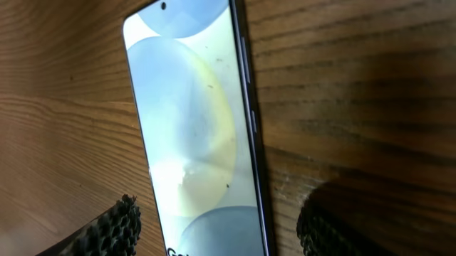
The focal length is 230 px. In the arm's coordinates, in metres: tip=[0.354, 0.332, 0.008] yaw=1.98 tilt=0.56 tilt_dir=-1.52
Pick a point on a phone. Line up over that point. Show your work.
Phone: pixel (186, 35)
Spot straight below the gripper: (243, 193)
Offset right in the picture ≈ -0.034 m
Offset up in the picture ≈ 0.073 m
Picture right, in the arm's axes = (cos(yaw), sin(yaw)) = (cos(1.98), sin(1.98)) = (-0.398, 0.917)
Picture up, in the arm's axes = (-sin(yaw), cos(yaw)) = (-0.917, -0.398)
Move = offset right × picture right + offset up × picture up = -0.034 × (-0.398, 0.917) + 0.073 × (-0.917, -0.398) = (-0.053, -0.060) m
Target = tip + move = (0.354, 0.332) + (-0.053, -0.060) = (0.301, 0.272) m
Length of the move = √((-0.053)² + (-0.060)²) = 0.080 m
Already lined up (within 0.02 m)? 0.080 ≥ 0.02, so no
